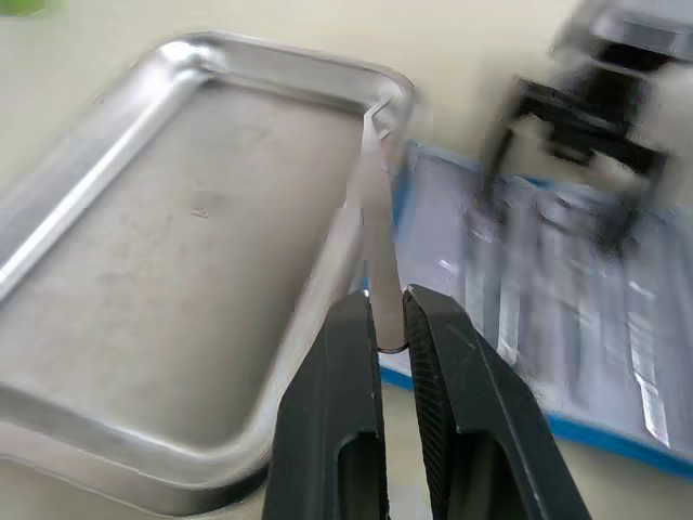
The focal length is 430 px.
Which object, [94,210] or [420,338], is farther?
[94,210]

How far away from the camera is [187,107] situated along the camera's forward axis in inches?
12.61

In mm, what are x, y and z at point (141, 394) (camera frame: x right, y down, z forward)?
(-99, 65, 202)

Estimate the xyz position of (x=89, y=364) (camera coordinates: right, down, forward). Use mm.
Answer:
(-128, 53, 209)

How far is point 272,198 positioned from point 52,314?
0.447 ft

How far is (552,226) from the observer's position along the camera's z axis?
10.29 inches

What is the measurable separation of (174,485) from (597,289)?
9.08 inches

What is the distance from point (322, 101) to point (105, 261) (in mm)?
190

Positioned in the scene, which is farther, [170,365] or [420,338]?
[170,365]

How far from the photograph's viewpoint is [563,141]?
0.869 ft

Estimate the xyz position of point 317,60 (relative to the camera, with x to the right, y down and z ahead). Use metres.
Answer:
(-0.021, -0.142, 0.305)

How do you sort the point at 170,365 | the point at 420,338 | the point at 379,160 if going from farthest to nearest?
the point at 170,365 → the point at 379,160 → the point at 420,338

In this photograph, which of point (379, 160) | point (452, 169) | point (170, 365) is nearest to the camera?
point (379, 160)

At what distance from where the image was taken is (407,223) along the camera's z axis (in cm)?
25.5

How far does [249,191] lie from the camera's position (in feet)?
0.90

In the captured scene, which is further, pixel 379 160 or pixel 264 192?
pixel 264 192

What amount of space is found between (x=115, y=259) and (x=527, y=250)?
0.24 m

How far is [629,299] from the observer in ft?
0.77

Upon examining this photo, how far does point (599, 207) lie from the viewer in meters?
0.26

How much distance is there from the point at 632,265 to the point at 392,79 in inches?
7.56

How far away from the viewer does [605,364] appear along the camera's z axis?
21.3 centimetres

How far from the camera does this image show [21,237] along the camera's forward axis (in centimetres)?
24.5

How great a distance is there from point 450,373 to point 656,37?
22.4cm
